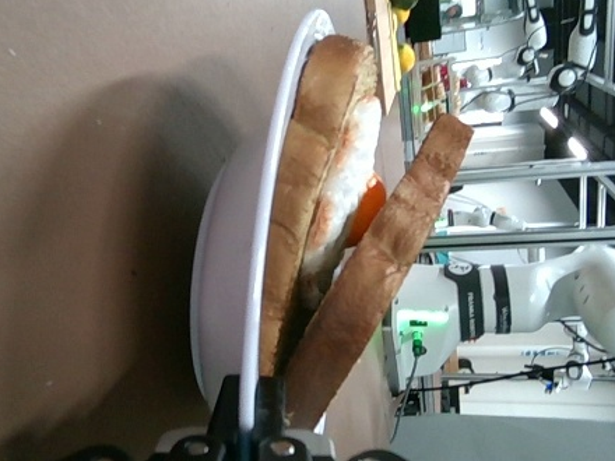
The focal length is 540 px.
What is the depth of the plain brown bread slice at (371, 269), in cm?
16.4
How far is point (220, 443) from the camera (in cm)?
12.0
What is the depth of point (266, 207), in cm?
13.4
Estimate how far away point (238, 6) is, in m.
0.29
